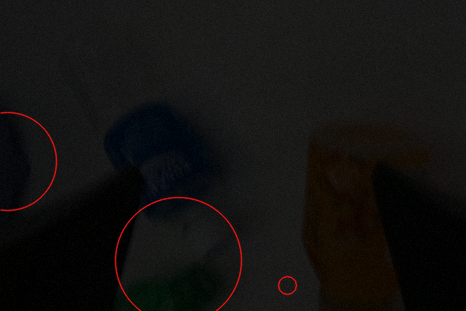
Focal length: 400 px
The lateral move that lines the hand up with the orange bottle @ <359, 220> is 48 millimeters right.
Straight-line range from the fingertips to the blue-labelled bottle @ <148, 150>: 145 millimeters.
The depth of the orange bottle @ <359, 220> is 188 millimeters.
